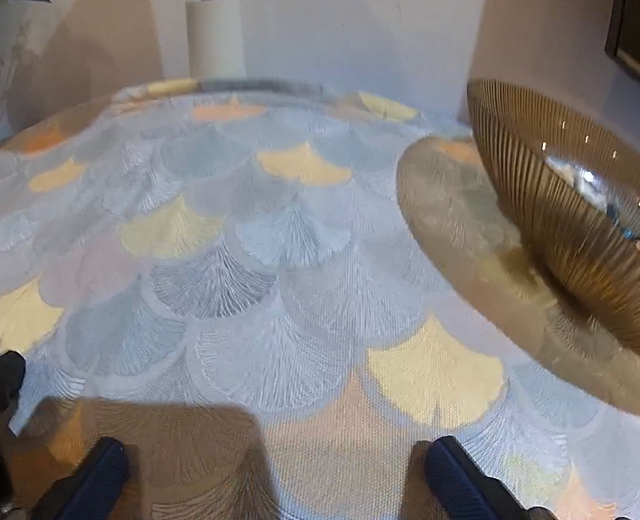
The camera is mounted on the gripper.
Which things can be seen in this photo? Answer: Ribbed bowl, scallop-patterned cloth, gripper fingers, wall
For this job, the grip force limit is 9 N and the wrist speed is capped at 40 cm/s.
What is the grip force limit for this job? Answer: 9 N
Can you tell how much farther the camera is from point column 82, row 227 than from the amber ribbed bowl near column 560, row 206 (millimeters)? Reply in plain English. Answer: Approximately 56 mm.
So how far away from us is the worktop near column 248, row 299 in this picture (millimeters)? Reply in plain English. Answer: It's roughly 142 mm from the lens.
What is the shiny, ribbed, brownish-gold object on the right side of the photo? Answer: A bowl
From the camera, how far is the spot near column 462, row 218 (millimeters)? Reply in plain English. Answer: Maybe 201 mm.
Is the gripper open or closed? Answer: The gripper is open.
